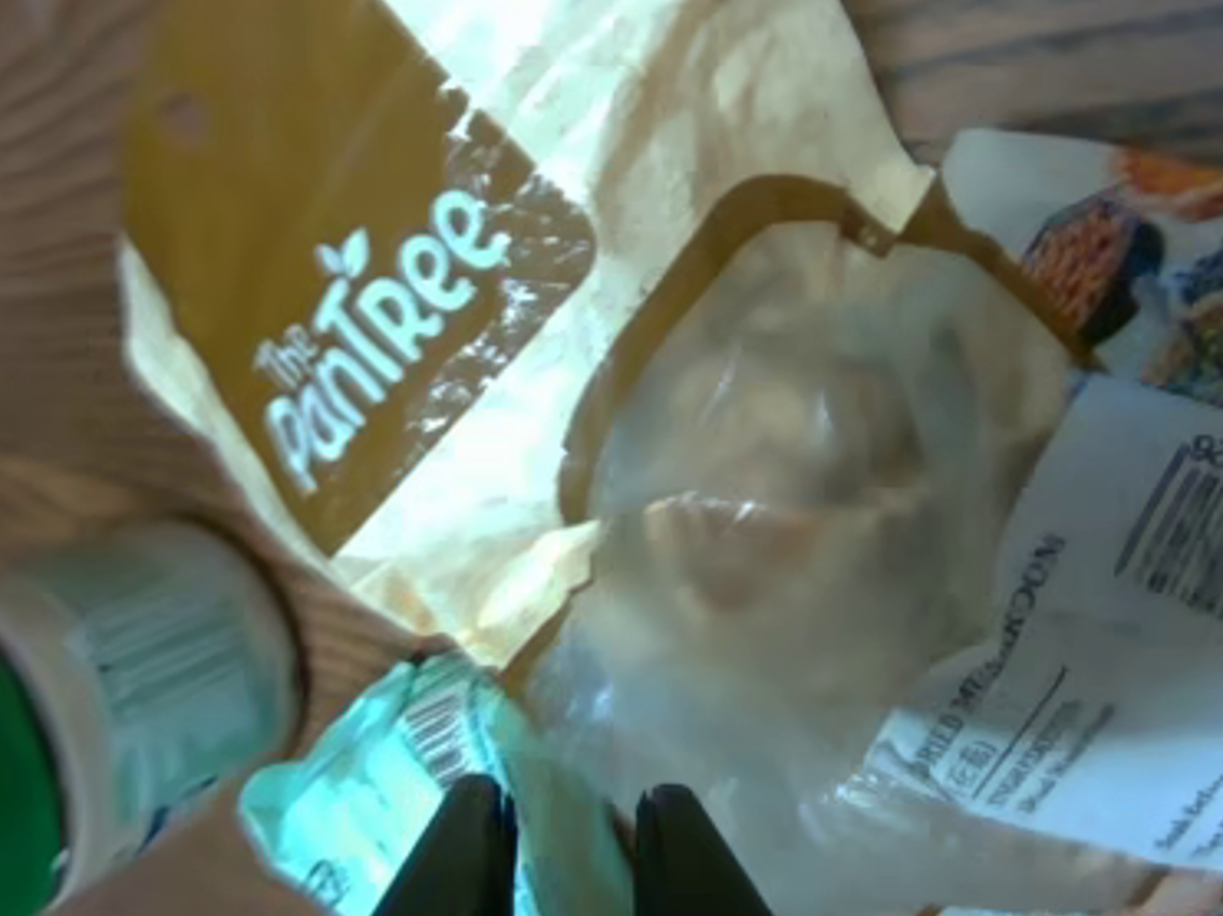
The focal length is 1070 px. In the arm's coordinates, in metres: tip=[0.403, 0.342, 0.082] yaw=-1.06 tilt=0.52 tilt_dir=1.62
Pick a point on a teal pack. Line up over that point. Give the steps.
Teal pack: pixel (337, 808)
Spot straight below the gripper: (859, 562)
Offset right in the picture: about -0.094 m
Offset up in the picture: about -0.059 m
Picture right, in the arm's axes = (cos(yaw), sin(yaw)) = (cos(-1.06), sin(-1.06)) = (0.489, -0.872)
Picture up, in the arm's axes = (-sin(yaw), cos(yaw)) = (0.872, 0.489)
Move = offset right * picture right + offset up * picture up = -0.094 * (0.489, -0.872) + (-0.059) * (0.872, 0.489) = (-0.097, 0.053) m
Goal = tip + move = (0.403, 0.342) + (-0.097, 0.053) = (0.306, 0.395) m
Distance to move = sqrt((-0.097)^2 + 0.053^2) = 0.111 m
Lined up to begin with (within 0.02 m)? 0.111 >= 0.02, so no
